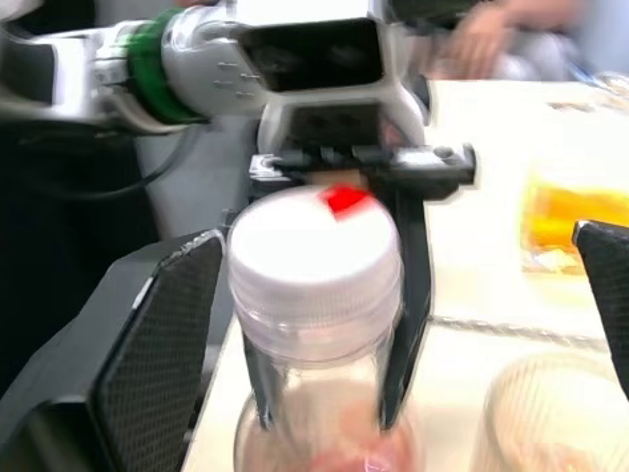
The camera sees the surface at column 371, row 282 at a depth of 10.1 centimetres.
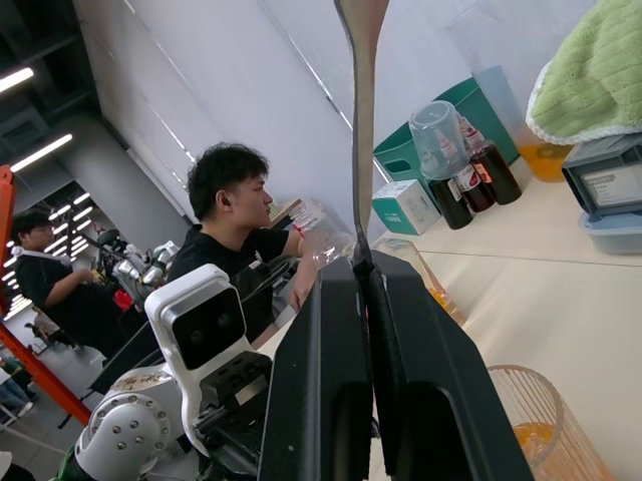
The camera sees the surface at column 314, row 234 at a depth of 45.1 centimetres.
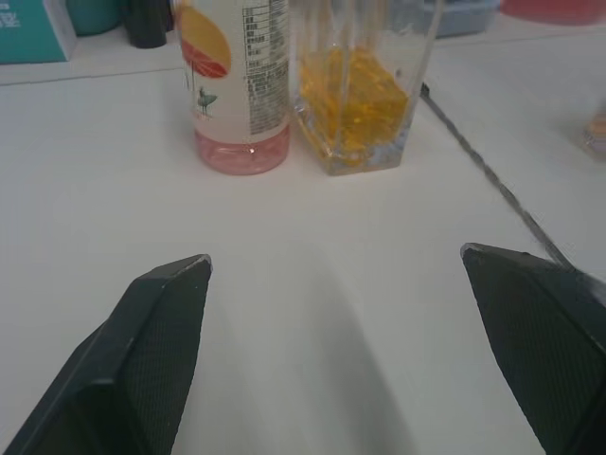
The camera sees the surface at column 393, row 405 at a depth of 14.2 centimetres.
